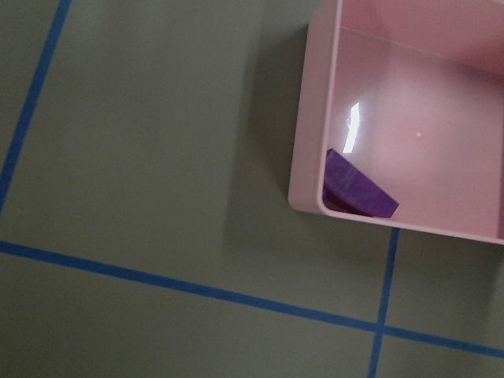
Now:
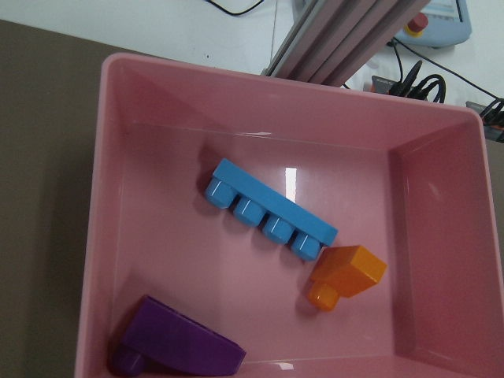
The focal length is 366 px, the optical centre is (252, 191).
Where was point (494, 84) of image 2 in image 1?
out of view
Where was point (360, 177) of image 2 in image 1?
[486, 98]
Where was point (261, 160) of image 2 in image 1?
[412, 68]
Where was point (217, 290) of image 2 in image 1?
[371, 162]
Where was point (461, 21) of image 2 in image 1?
out of view
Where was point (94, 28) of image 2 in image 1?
out of view
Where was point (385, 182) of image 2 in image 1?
out of view
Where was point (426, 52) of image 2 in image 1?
out of view
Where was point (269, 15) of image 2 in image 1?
out of view
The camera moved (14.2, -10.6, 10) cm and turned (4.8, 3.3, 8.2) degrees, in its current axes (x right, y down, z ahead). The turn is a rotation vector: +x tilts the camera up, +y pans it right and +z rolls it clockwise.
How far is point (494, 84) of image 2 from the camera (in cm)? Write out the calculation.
Match in image 1: out of view, so can't triangulate
Depth ≈ 65.3 cm
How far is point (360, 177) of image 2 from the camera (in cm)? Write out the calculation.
Match in image 1: (486, 98)
Lens distortion: small
Without the rotation = (486, 98) rotated by (-4.8, -3.3, -8.2) degrees = (441, 103)
Shift in x = 441 - 360 = 81 px
Pixels from centre = 441 - 252 = 189 px
Depth = (focal length * move right - pixels from centre * move ahead) / shift = (366 * 14.2 - 189 * 10) / 81 = (5197.2 - 1890) / 81 = 3307.2 / 81 = 40.8 cm
